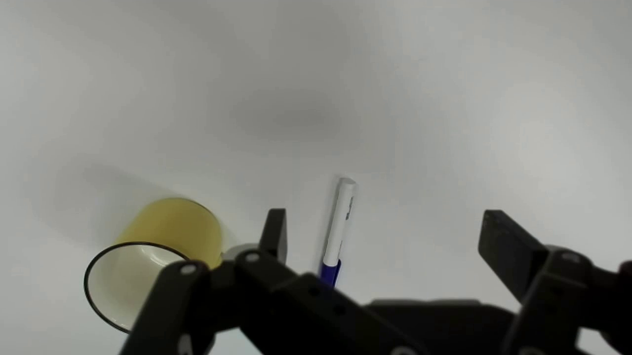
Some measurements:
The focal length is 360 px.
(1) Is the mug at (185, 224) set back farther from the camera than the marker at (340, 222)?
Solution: No
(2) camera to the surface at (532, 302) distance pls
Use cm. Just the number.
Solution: 8.7
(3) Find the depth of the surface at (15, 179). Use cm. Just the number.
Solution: 33.3
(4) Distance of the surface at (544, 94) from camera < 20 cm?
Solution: No
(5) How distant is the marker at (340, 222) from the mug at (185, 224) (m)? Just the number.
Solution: 0.146
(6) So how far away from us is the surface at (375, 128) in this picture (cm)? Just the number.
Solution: 32.9
